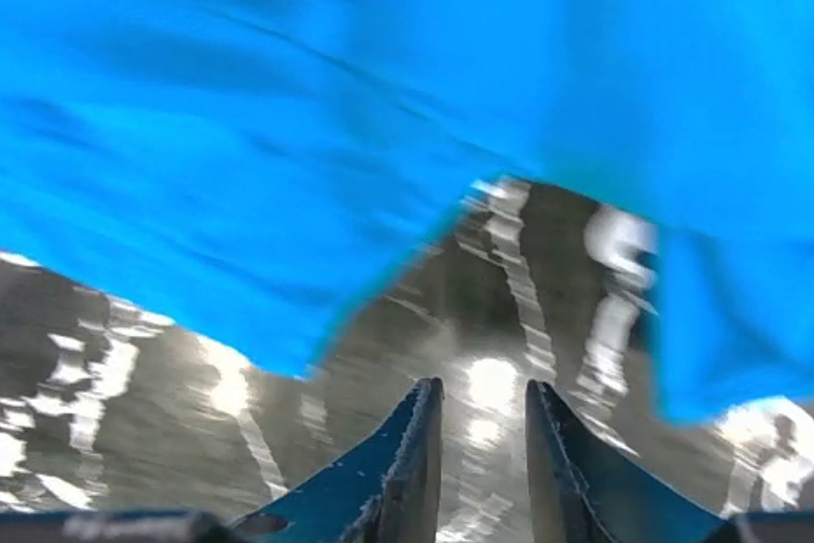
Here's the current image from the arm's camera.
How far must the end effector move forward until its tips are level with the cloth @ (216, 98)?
5.8 cm.
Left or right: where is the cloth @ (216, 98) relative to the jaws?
Left.
